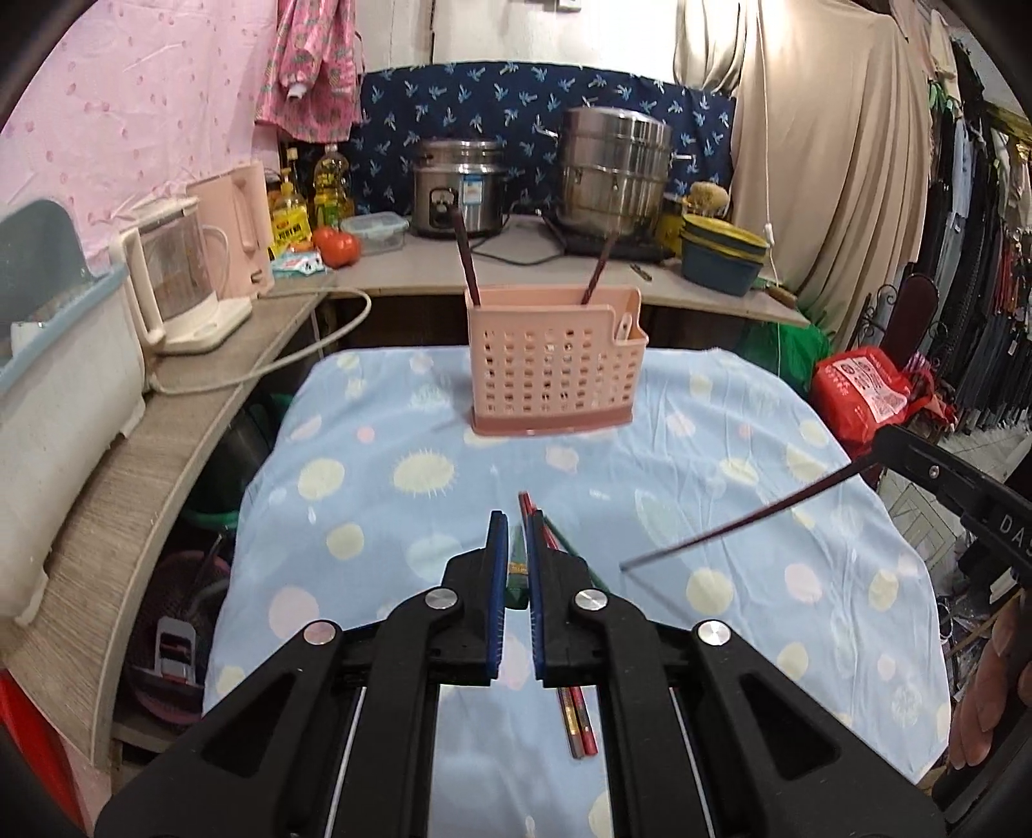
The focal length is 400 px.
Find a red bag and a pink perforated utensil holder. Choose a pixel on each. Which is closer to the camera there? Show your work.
Red bag: pixel (858, 391), depth ≈ 79.4 cm
Pink perforated utensil holder: pixel (549, 361), depth ≈ 38.7 cm
Comparison: 38.7 < 79.4
Closer to the camera: pink perforated utensil holder
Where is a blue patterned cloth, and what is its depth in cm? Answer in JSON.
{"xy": [492, 100], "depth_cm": 88.3}
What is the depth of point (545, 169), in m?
1.066
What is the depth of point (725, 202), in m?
0.866
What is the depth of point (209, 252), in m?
0.459
